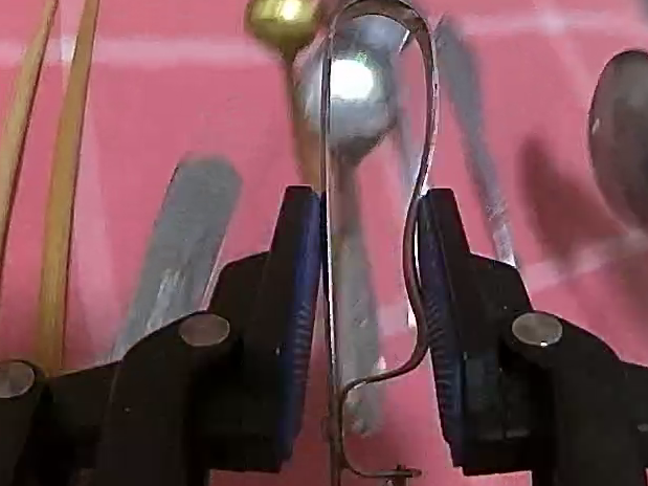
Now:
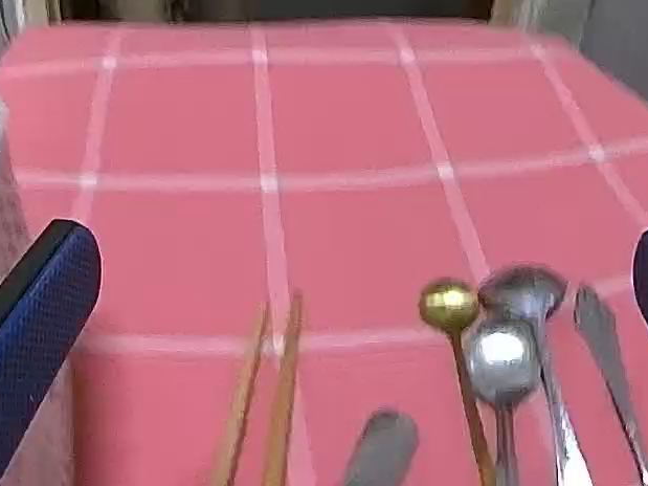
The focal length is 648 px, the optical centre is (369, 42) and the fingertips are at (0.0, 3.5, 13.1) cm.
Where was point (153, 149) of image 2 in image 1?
out of view
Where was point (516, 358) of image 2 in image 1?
[360, 98]
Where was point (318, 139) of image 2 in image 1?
out of view
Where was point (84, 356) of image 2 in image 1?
out of view
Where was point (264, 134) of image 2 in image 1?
out of view
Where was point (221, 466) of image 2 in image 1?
out of view
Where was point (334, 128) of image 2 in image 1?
out of view
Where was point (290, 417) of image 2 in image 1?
[78, 152]
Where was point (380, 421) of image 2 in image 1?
[192, 164]
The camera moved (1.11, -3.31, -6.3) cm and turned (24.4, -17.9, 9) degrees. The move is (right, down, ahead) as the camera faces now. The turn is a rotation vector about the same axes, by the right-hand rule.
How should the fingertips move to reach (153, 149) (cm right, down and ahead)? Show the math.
In image 1: out of view, so can't triangulate
Depth ≈ 35.9 cm
Right of the camera ≈ -12.6 cm
Down from the camera ≈ 6.2 cm
From the fingertips = (right, down, depth) - fingertips = (-12.6, 6.2, 35.9) - (0.0, 3.5, 13.1) = (-12.6, 2.7, 22.8) cm
Would the fingertips close on that exact spot? no
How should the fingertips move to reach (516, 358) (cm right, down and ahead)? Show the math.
In image 1: (360, 98)
Lens distortion: too large to triangulate
Depth ≈ 25.1 cm
Right of the camera ≈ 6.4 cm
Down from the camera ≈ 13.7 cm
From the fingertips = (right, down, depth) - fingertips = (6.4, 13.7, 25.1) - (0.0, 3.5, 13.1) = (6.4, 10.2, 12.0) cm
Would the fingertips close on that exact spot? no
